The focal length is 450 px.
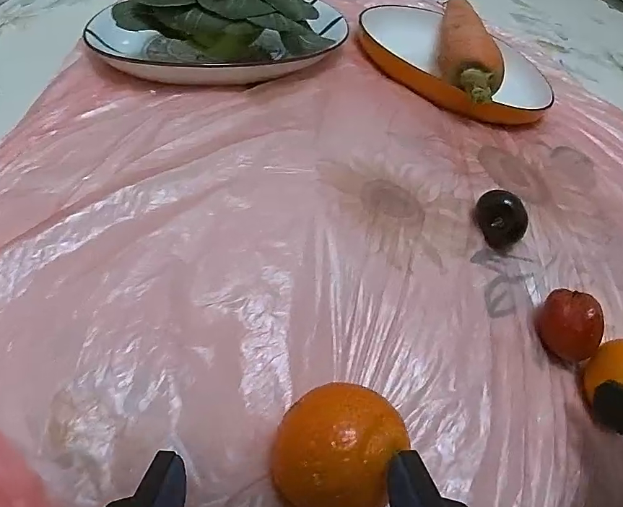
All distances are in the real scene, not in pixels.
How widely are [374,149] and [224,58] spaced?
0.124 m

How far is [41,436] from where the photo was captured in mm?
118

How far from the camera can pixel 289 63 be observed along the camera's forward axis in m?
0.255

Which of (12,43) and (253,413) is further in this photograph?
(12,43)

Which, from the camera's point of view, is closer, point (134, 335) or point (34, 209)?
point (134, 335)

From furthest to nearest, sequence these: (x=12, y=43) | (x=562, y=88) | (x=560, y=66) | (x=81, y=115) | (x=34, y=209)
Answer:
(x=560, y=66)
(x=562, y=88)
(x=12, y=43)
(x=81, y=115)
(x=34, y=209)

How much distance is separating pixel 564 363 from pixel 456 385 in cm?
6.6

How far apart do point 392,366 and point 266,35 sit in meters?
0.241

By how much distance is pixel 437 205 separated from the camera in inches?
8.48

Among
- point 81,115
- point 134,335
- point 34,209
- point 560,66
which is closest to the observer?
point 134,335

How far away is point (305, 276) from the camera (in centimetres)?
17.3

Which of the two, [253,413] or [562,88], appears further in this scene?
[562,88]

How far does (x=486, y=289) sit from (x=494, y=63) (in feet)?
0.590

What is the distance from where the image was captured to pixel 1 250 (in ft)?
0.518

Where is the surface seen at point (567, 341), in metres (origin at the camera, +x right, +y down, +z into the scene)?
(0.116, 0.034, 0.173)

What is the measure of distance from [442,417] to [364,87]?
21.4cm

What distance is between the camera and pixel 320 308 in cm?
16.6

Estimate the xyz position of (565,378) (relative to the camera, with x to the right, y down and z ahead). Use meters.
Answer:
(0.119, 0.051, 0.175)

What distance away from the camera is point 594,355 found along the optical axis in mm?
174

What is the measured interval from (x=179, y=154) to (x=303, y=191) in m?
0.062

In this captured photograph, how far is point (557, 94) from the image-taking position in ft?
1.191

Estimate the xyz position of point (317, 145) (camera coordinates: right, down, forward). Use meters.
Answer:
(0.004, -0.055, 0.222)

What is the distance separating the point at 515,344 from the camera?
17.8 cm
